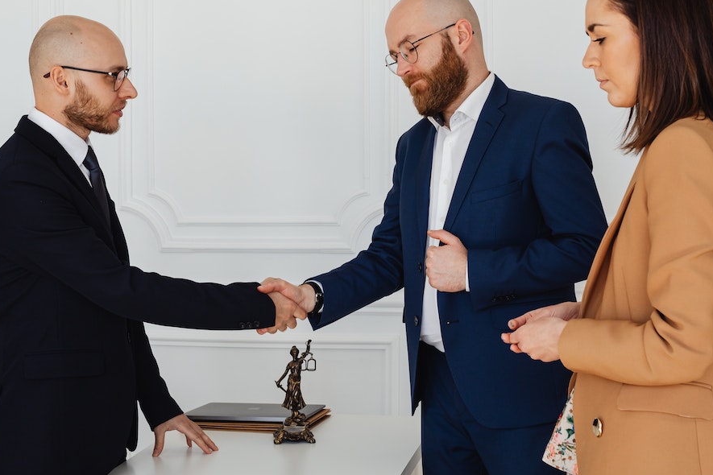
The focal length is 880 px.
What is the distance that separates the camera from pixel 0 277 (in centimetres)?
213

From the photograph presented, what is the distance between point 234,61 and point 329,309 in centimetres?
167

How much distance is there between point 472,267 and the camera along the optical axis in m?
2.11

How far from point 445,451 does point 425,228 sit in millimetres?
578

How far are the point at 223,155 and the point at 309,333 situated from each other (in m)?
0.87

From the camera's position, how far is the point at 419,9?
2438mm

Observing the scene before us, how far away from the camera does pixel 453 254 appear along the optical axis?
213cm

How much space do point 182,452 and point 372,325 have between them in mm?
1708

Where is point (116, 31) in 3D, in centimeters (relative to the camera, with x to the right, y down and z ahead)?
(-107, -92, 385)

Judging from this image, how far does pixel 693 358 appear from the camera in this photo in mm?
1300

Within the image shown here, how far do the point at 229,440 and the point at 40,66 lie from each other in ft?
3.70

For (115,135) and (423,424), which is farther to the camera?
(115,135)

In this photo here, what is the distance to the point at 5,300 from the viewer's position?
6.96ft

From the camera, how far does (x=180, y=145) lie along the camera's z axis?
388 centimetres

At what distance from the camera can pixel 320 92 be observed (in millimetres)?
3787

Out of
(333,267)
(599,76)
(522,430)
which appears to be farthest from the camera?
(333,267)

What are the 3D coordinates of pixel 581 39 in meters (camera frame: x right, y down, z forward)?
(0.92, -0.81, 3.63)

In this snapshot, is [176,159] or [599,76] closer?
[599,76]

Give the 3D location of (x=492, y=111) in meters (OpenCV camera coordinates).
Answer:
(0.35, -0.32, 2.27)

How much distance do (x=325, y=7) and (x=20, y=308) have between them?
2.14m

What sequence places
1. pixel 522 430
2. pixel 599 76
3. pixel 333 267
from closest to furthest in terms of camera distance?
pixel 599 76 < pixel 522 430 < pixel 333 267

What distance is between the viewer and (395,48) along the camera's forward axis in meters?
2.50
